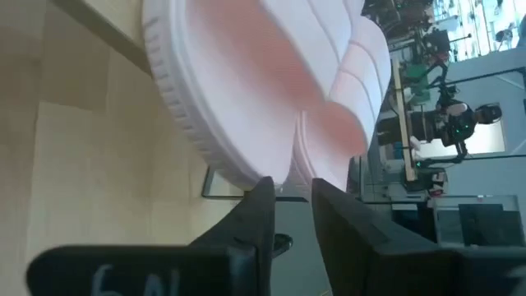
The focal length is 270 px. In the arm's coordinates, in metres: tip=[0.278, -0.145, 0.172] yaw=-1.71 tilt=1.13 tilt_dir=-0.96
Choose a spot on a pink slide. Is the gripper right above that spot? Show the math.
Pink slide: at (271, 67)
Going straight down, the gripper lands at: (74, 211)
Error right in the picture ≈ 0.000 m
Error up in the picture ≈ 0.063 m
Picture right, in the arm's axes = (cos(yaw), sin(yaw)) = (cos(-1.71), sin(-1.71)) = (-0.139, -0.990)
Picture up, in the arm's axes = (-sin(yaw), cos(yaw)) = (0.990, -0.139)
Move = error right * picture right + error up * picture up = 0.000 * (-0.139, -0.990) + 0.063 * (0.990, -0.139) = (0.062, -0.009) m
Goal = tip + move = (0.278, -0.145) + (0.062, -0.009) = (0.340, -0.154) m
Distance to move = sqrt(0.062^2 + (-0.009)^2) = 0.063 m
Lined up (within 0.02 m)? 0.063 >= 0.02, so no
